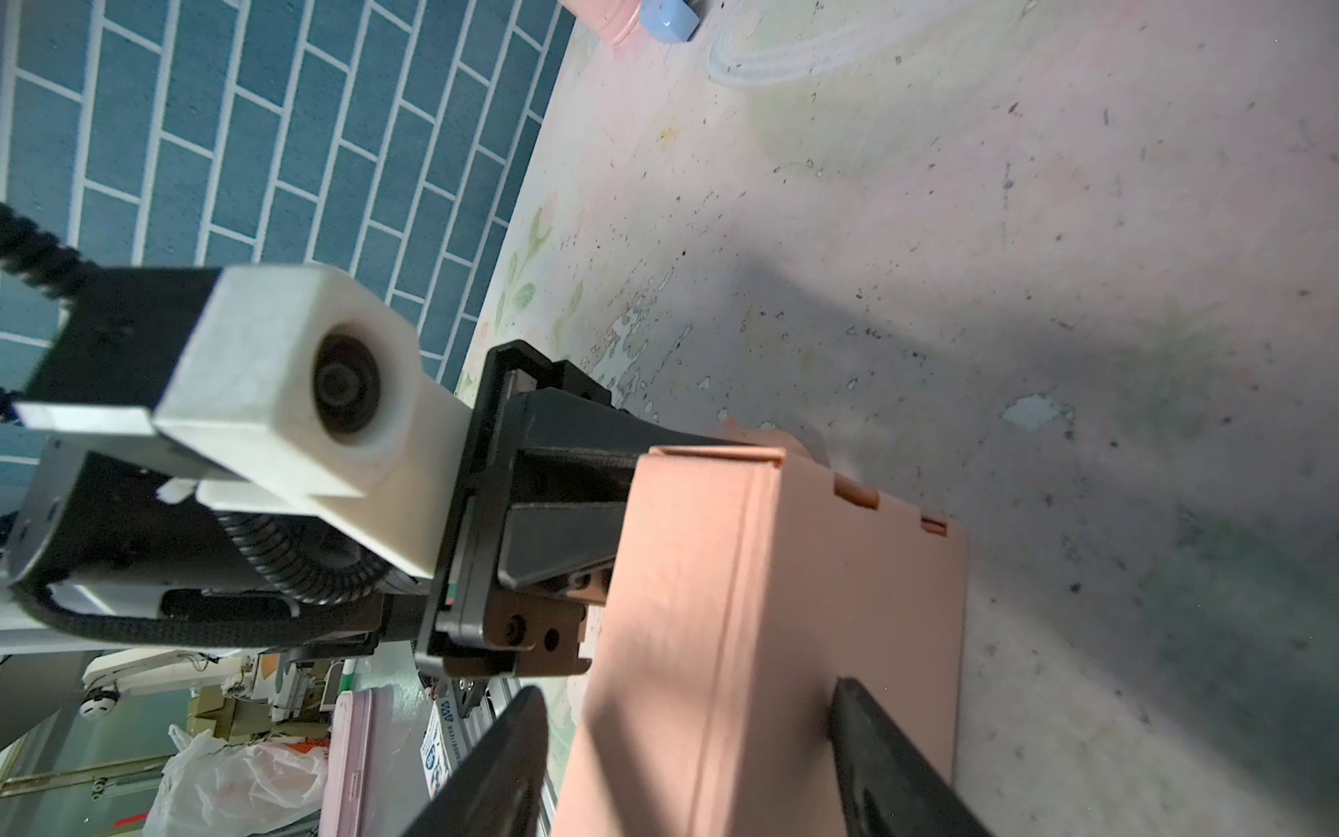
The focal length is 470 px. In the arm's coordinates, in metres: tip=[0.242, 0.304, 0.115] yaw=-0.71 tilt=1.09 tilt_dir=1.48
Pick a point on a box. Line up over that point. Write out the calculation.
Box: at (788, 582)
Going straight down, the gripper lands at: (676, 708)
Offset right in the picture ≈ 0.026 m
Offset up in the picture ≈ 0.021 m
Picture right, in the arm's axes = (cos(yaw), sin(yaw)) = (cos(-0.71), sin(-0.71)) = (0.758, -0.652)
Picture up, in the arm's axes = (-sin(yaw), cos(yaw)) = (0.652, 0.758)
Move = offset right × picture right + offset up × picture up = 0.026 × (0.758, -0.652) + 0.021 × (0.652, 0.758) = (0.033, -0.001) m
Target = tip + move = (0.242, 0.304) + (0.033, -0.001) = (0.275, 0.303) m
Length of the move = √(0.033² + (-0.001)²) = 0.033 m
Already lined up (within 0.02 m)? 0.033 ≥ 0.02, so no
